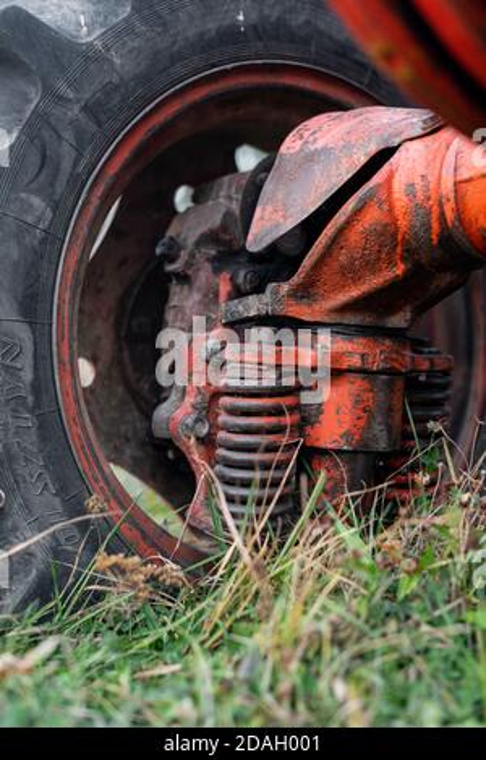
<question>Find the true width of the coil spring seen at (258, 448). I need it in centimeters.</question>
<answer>It's about 7.8 cm across.</answer>
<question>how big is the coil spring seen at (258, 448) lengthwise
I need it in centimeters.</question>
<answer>Estimated 13.5 cm.</answer>
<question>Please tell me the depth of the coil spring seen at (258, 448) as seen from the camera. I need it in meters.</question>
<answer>The depth is 1.492 m.</answer>
